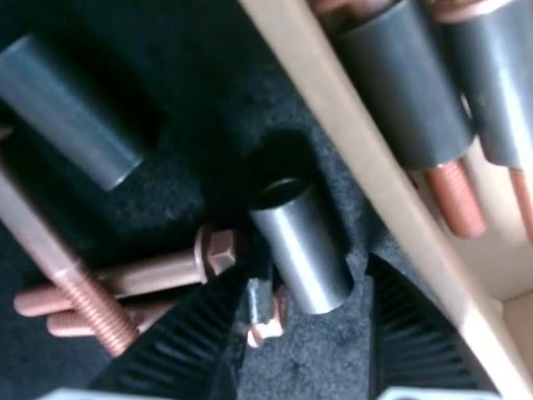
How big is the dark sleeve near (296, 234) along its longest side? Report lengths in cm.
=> around 4.0 cm
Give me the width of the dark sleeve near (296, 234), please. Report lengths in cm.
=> around 1.8 cm
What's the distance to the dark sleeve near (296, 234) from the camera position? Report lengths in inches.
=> around 4.7 in
